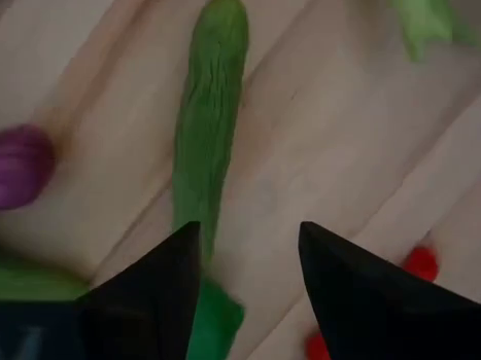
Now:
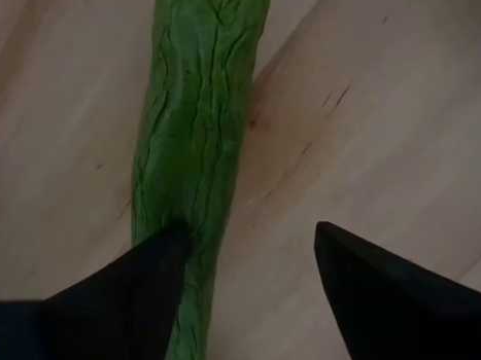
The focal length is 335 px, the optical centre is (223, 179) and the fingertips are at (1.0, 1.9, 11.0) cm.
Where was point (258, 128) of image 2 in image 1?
[246, 108]
